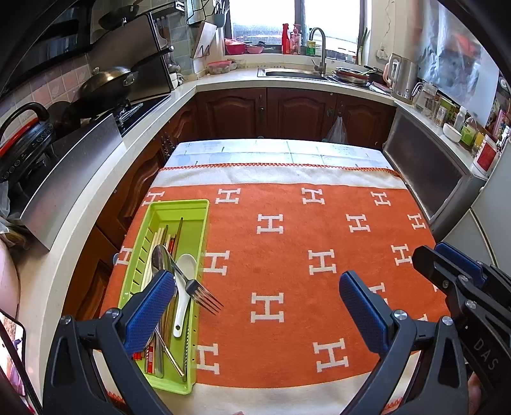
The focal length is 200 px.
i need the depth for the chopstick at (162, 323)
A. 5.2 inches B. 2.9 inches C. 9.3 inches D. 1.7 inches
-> C
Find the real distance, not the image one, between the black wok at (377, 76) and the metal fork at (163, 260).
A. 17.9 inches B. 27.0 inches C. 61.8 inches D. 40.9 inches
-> C
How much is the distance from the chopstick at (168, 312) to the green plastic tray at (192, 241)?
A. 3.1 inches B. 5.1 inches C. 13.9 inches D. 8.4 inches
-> B
